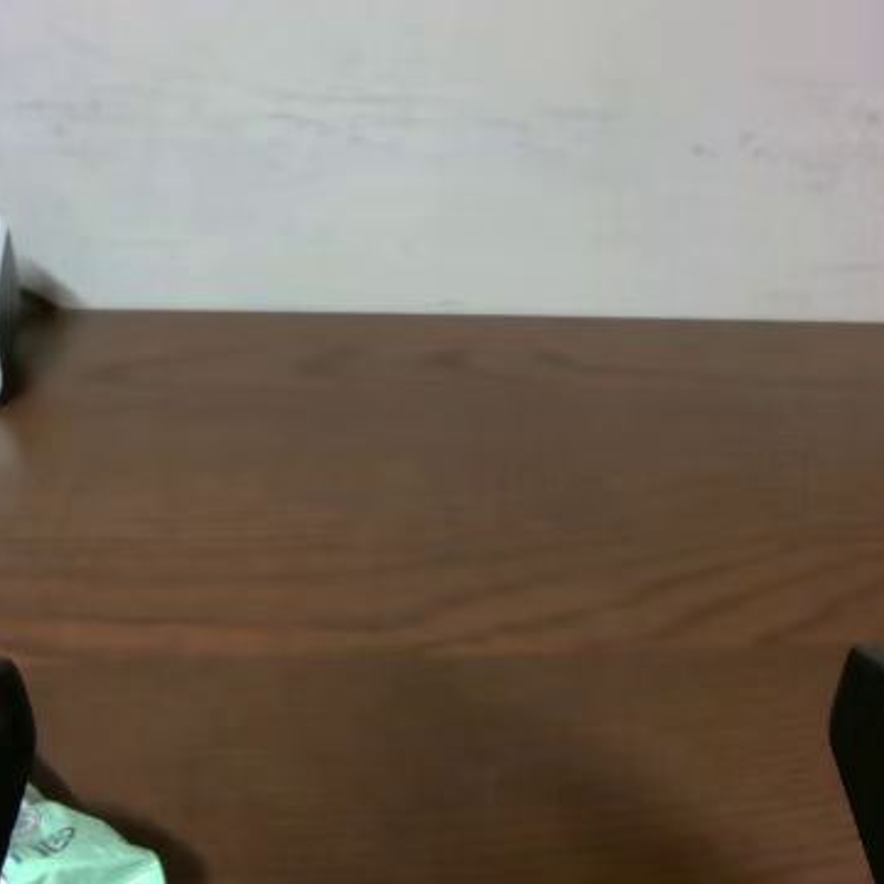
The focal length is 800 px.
What is the remaining forward travel for the fingers to reach the pale green plastic packet at pixel (72, 838)? Answer in a sentence.
Counting only the direction the gripper points, the pale green plastic packet at pixel (72, 838) is ahead of the jaw tips by 8.7 cm.

Operator question: how far should I jog the arm left/right and up/down to center on the pale green plastic packet at pixel (72, 838)? Answer in a sentence.
In the plane perpendicular to the gripper's axis, the tool must move to align with the pale green plastic packet at pixel (72, 838) by 10.0 cm left and 12.8 cm down.

